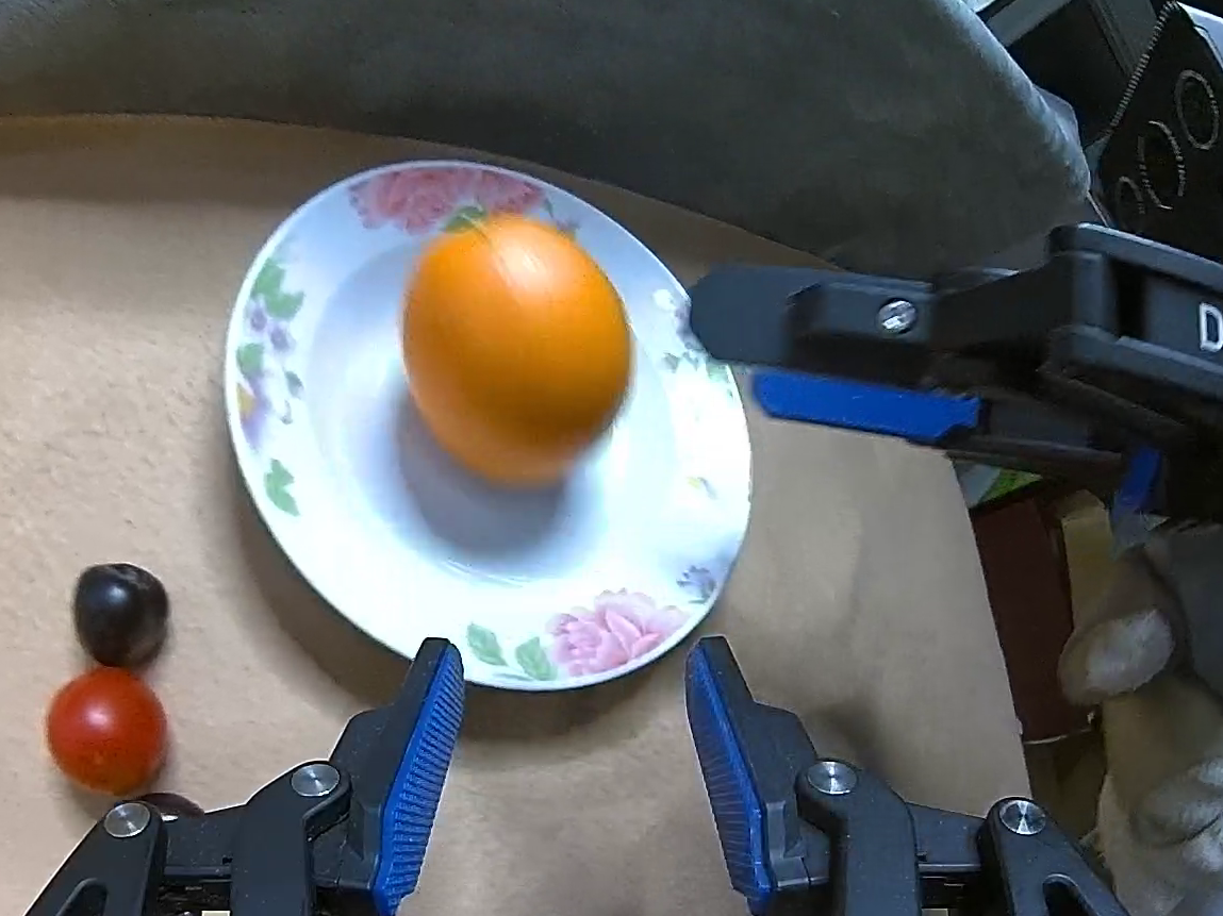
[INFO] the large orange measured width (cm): 6.5
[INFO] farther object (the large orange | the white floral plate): white floral plate
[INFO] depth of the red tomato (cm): 10.8
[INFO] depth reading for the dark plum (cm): 12.2
